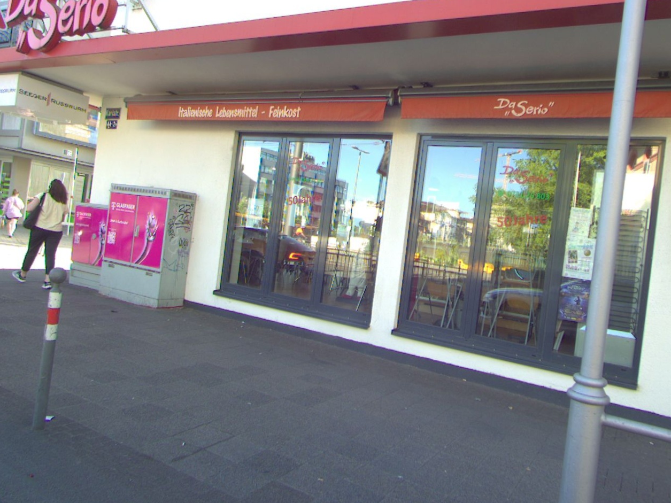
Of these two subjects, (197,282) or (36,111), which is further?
(36,111)

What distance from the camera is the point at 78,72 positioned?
27.3ft

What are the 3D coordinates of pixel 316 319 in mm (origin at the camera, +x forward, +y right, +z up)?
(7055, -245, -872)

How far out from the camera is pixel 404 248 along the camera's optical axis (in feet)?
21.0

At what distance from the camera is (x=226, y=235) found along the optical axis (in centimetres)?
806

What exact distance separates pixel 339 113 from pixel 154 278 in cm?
371

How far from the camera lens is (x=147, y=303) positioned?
8071 millimetres

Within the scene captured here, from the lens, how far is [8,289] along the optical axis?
8.37 m

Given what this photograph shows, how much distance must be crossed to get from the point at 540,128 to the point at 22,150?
85.6 ft

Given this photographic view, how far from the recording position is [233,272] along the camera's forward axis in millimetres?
8237

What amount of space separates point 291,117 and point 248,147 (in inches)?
59.4

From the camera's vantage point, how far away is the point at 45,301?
25.4ft

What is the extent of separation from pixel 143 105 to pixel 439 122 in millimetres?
4911

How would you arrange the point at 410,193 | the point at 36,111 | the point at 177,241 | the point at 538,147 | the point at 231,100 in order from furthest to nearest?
the point at 36,111 → the point at 177,241 → the point at 231,100 → the point at 410,193 → the point at 538,147

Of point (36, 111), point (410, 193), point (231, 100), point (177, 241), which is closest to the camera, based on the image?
point (410, 193)

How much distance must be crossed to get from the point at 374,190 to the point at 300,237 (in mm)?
3934

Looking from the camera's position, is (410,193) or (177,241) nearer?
(410,193)

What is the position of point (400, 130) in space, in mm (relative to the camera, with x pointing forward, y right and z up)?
(6480, 805, 1449)

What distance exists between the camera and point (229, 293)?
7.92m

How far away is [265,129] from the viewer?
7.67 metres

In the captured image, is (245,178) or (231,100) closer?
(231,100)

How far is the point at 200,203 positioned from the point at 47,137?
21202 millimetres

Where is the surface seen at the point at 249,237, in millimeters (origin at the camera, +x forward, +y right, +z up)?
(10418, -1668, 268)
